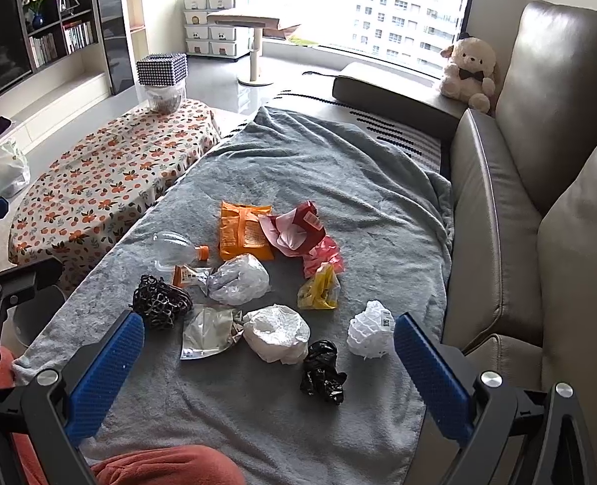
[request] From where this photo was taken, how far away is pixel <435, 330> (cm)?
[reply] Estimated at 58.0 centimetres.
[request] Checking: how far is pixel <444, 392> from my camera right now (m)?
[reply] I'd estimate 0.081 metres.
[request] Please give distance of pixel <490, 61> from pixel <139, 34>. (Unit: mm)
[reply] Just about 2904 millimetres.
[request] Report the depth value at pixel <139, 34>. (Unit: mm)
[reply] 2150 millimetres.
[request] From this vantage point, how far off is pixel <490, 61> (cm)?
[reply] About 101.1 centimetres.
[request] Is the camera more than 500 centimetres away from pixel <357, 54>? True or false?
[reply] false
